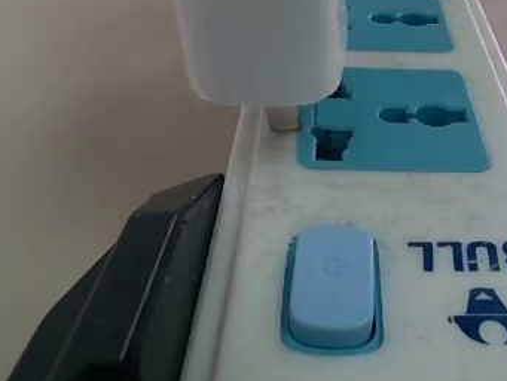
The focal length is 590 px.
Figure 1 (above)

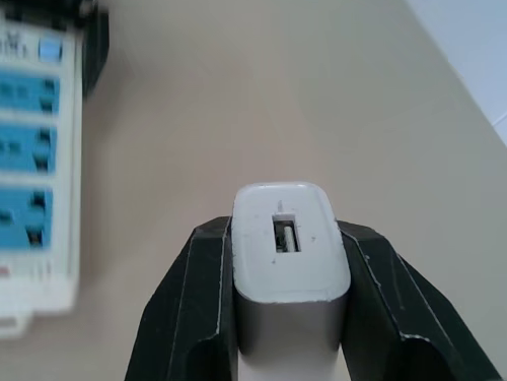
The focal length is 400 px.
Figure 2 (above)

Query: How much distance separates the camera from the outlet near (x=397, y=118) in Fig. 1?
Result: 11.2 cm from the camera.
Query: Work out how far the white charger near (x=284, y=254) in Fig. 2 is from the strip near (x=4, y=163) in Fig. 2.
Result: roughly 17.7 cm
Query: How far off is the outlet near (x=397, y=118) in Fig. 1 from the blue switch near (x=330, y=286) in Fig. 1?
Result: They're about 4.7 cm apart.
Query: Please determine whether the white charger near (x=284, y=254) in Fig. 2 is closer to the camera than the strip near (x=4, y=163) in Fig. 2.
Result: Yep.
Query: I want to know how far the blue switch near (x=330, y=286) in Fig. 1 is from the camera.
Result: I'd say 7.7 cm.
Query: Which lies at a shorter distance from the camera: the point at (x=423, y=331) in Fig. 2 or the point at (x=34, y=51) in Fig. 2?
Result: That's the point at (x=423, y=331) in Fig. 2.
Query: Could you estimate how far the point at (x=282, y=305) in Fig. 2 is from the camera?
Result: About 7.0 cm.
